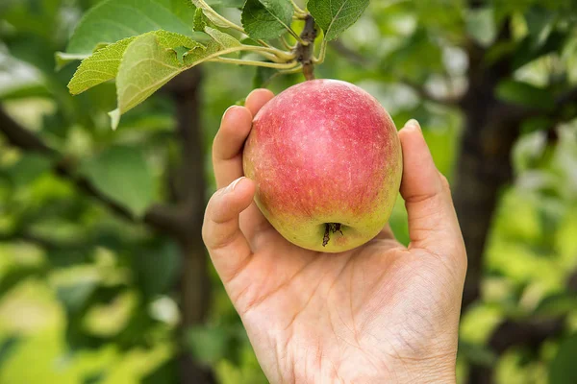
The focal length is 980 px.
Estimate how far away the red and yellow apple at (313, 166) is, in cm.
39.0
